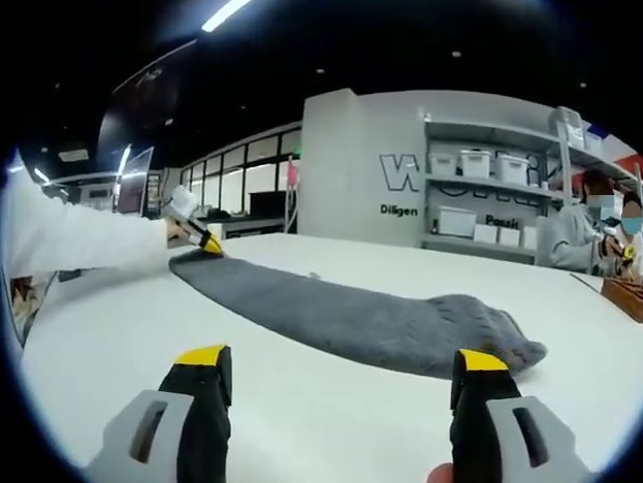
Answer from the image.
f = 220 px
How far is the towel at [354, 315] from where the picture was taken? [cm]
Somewhere near 28.1 cm.

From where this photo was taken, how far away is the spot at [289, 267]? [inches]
That's 21.7 in.

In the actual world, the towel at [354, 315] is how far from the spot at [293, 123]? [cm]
Close to 415.2 cm.

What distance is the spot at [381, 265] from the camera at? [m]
Maybe 0.591 m.

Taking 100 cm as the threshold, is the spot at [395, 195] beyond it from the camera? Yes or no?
yes

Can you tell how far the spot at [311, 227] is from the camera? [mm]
Depth: 3025 mm.

